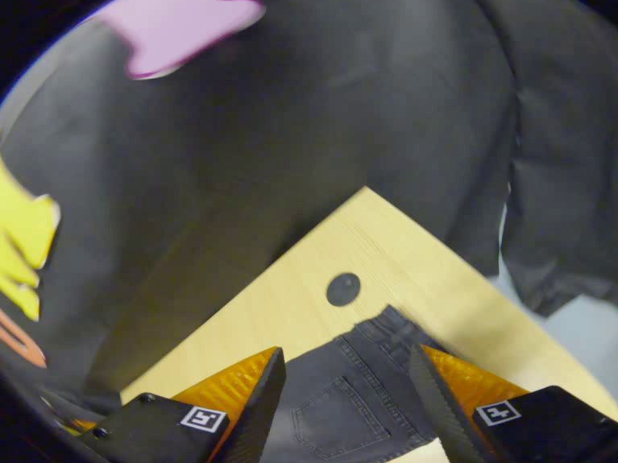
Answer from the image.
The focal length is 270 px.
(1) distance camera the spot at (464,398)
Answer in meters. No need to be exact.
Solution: 0.07
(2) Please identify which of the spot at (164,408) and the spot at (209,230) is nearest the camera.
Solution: spot at (164,408)
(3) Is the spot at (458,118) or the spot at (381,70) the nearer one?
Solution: spot at (381,70)
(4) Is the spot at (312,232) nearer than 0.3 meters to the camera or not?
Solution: No
